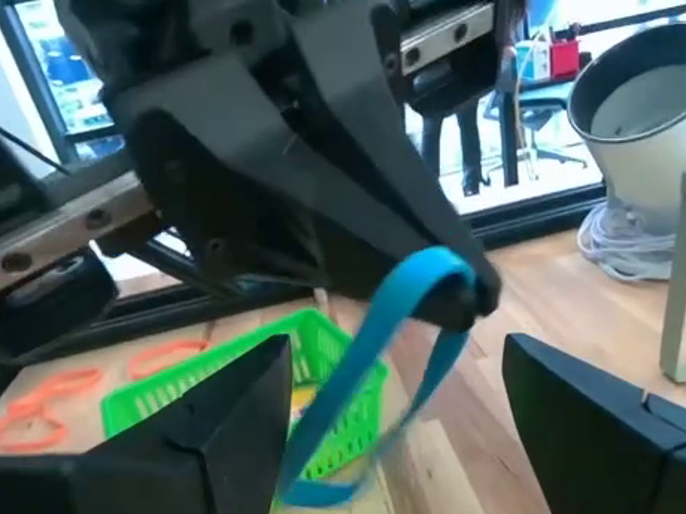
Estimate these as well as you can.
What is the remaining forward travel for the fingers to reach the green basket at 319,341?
8.5 inches

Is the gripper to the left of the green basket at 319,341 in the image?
no

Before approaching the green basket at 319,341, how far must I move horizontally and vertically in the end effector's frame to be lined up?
1.6 inches to the left, then 4.7 inches down

